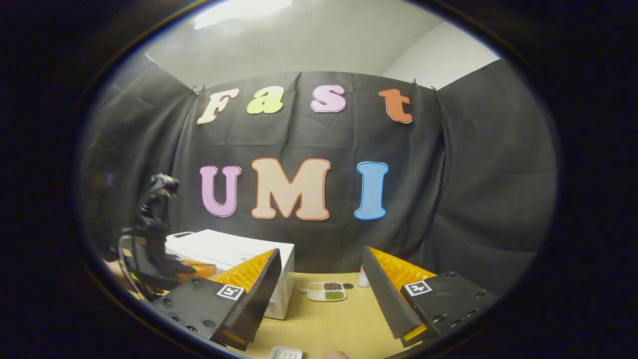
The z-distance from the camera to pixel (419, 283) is 62 millimeters.
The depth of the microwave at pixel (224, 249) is 432 millimeters.
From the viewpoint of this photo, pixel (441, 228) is 651 millimeters away.
